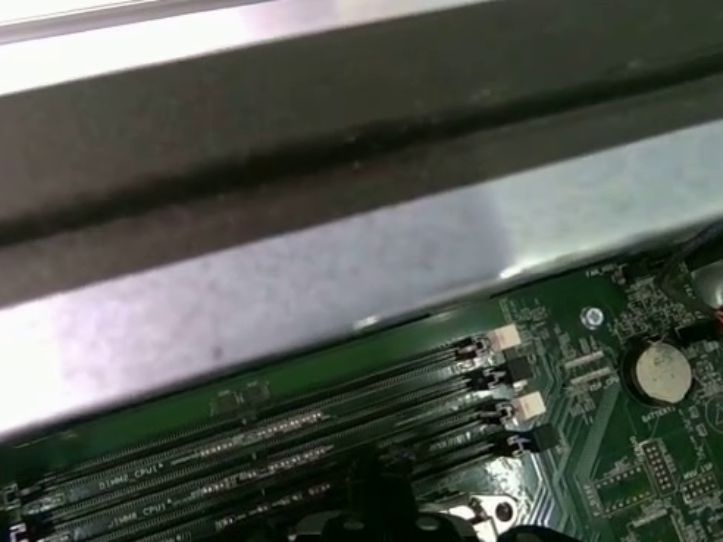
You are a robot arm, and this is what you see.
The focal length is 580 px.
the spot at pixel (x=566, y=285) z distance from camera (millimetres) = 203
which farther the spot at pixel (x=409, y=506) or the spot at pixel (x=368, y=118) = spot at pixel (x=409, y=506)
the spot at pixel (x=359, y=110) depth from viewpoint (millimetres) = 35
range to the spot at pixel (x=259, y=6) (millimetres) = 224
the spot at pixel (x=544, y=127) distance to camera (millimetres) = 39
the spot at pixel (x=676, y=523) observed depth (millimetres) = 190
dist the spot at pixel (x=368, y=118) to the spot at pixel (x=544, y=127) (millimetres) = 12
